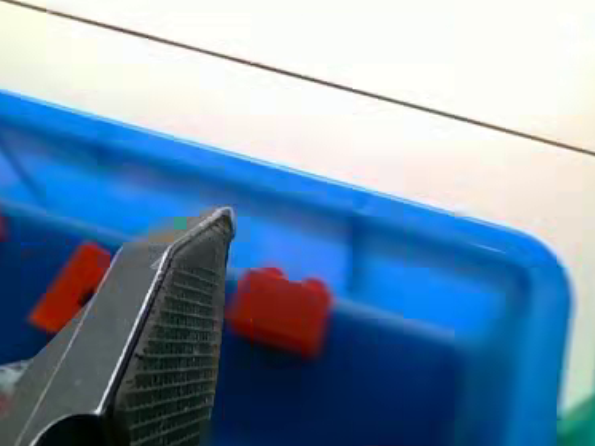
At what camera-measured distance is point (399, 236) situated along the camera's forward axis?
0.165 meters

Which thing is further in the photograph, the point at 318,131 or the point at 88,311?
the point at 318,131

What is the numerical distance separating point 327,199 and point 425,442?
0.078 meters

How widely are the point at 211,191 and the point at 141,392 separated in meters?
0.116

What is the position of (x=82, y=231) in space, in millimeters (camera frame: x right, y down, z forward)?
(-73, 3, 222)

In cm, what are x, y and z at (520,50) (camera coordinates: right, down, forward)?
(10.1, -7.8, 27.4)

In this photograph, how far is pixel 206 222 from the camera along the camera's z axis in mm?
92

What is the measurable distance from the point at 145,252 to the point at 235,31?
21.9 cm

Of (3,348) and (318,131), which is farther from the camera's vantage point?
(318,131)

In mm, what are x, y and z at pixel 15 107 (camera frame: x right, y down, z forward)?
(-80, -33, 184)

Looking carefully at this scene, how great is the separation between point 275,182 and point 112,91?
0.123 metres

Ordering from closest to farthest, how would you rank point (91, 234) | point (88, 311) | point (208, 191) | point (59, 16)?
point (88, 311), point (208, 191), point (91, 234), point (59, 16)

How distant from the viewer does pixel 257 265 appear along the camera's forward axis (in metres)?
0.203

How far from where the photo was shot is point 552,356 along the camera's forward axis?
14.2 centimetres

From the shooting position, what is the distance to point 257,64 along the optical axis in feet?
0.887

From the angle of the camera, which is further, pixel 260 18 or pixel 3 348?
pixel 260 18

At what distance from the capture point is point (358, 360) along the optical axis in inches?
7.78

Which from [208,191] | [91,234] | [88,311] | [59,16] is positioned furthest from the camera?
[59,16]

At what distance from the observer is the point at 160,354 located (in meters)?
0.069

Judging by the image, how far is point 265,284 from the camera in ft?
0.666

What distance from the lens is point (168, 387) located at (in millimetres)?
70

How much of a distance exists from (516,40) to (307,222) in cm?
16.4
